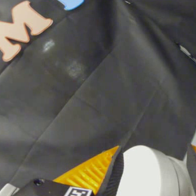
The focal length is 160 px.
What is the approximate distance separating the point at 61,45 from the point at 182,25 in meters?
0.803

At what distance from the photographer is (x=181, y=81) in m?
0.886

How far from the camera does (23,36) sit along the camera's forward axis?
72.0 cm

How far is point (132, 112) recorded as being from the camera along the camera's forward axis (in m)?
0.777

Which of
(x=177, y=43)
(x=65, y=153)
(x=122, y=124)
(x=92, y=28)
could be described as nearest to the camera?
(x=65, y=153)

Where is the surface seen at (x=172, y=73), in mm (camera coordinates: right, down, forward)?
(430, -168, 884)

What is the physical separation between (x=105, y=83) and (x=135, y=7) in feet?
2.221

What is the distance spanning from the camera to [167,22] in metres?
0.918

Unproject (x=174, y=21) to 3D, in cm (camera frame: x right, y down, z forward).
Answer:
(47.9, -59.8, 90.6)

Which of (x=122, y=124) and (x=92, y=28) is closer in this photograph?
(x=122, y=124)

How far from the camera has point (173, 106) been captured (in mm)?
824

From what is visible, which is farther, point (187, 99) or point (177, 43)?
point (177, 43)

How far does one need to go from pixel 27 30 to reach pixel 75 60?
327 mm

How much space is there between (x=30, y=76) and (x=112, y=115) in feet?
1.420

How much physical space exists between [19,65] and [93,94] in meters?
0.396

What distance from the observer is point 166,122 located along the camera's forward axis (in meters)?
0.792

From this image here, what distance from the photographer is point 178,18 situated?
89.8 cm

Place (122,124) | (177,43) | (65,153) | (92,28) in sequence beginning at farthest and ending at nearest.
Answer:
1. (177,43)
2. (92,28)
3. (122,124)
4. (65,153)

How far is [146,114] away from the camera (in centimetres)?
78.7

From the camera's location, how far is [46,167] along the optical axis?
0.636 m

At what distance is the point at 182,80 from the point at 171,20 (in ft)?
1.605

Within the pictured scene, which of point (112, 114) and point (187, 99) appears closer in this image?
point (112, 114)

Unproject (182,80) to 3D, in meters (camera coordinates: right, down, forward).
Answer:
(0.503, -0.118, 0.888)
